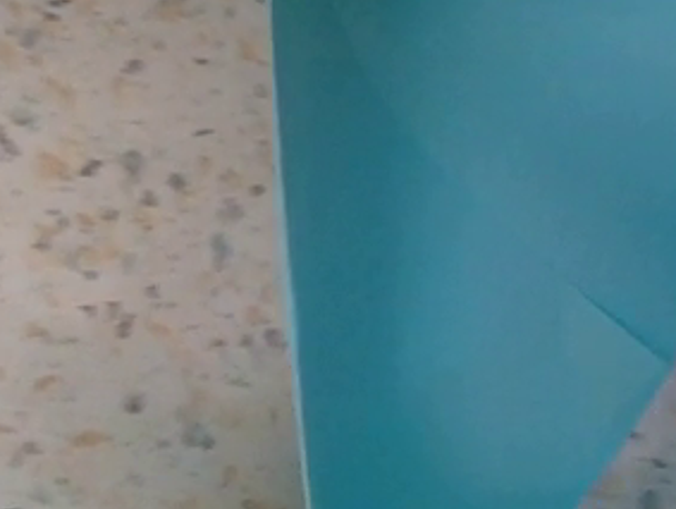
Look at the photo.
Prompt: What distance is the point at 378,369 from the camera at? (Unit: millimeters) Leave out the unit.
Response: 114

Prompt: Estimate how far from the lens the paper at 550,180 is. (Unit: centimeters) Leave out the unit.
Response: 12.1

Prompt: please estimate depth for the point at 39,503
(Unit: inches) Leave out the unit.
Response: 4.2

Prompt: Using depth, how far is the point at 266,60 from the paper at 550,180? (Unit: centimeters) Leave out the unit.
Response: 4.0

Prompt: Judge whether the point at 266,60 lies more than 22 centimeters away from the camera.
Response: no

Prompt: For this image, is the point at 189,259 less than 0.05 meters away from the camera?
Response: no

